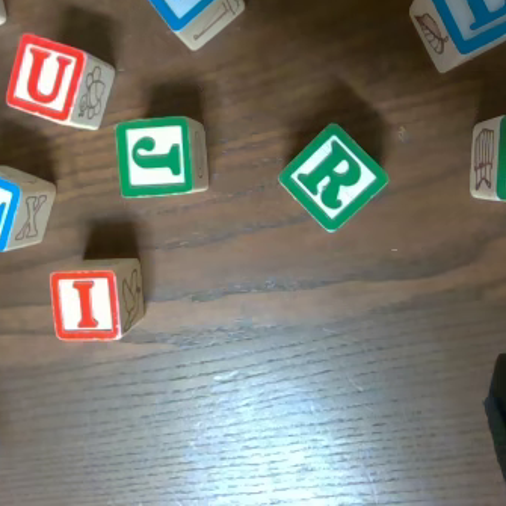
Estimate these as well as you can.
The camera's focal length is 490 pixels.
- Suppose the wooden cube located at (95, 292) gets bumped rightward in the photo. Does that move it toward the centre?
- yes
- Swiping the wooden cube located at (95, 292) away from the gripper: left or right, from the camera's view?
- left
